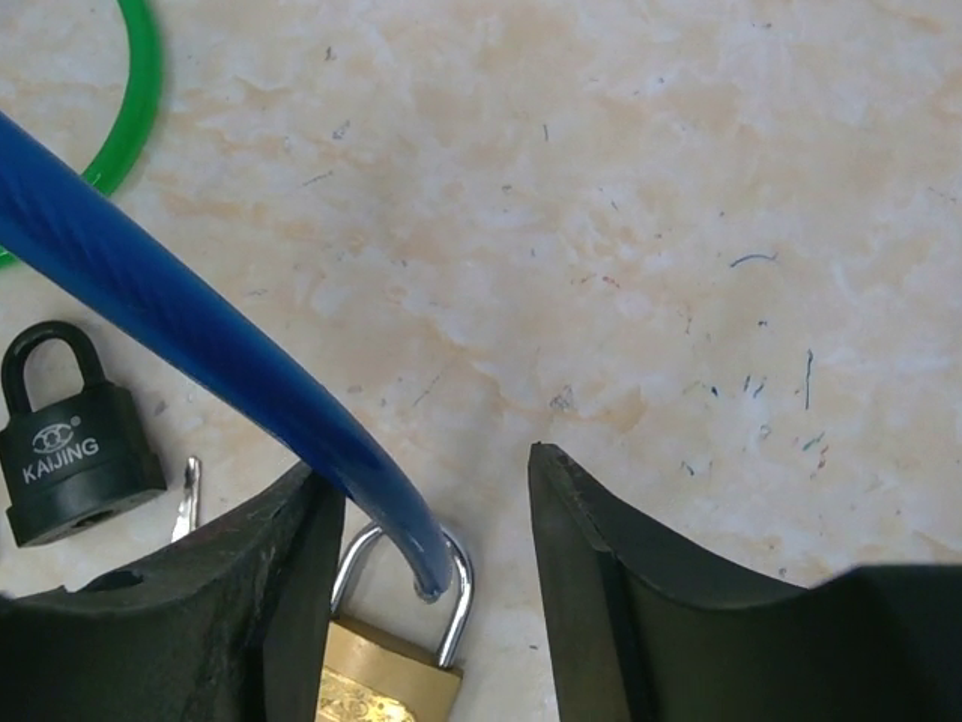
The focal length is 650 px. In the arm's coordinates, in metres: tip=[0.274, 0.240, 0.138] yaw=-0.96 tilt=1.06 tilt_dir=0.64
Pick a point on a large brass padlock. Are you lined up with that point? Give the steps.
Large brass padlock: at (387, 677)
Spot straight below the gripper: (461, 471)
Offset right in the image ≈ -0.027 m
Offset up in the image ≈ -0.077 m
Image right, in the arm's axes = (cos(yaw), sin(yaw)) = (cos(-0.96), sin(-0.96)) = (0.574, -0.819)
Image up, in the arm's axes = (-sin(yaw), cos(yaw)) = (0.819, 0.574)
Move = offset right × image right + offset up × image up = -0.027 × (0.574, -0.819) + (-0.077) × (0.819, 0.574) = (-0.079, -0.022) m
Target = tip + move = (0.274, 0.240) + (-0.079, -0.022) = (0.195, 0.218) m
Length of the move = √((-0.079)² + (-0.022)²) = 0.082 m
Lined up (within 0.02 m)? 0.082 ≥ 0.02, so no
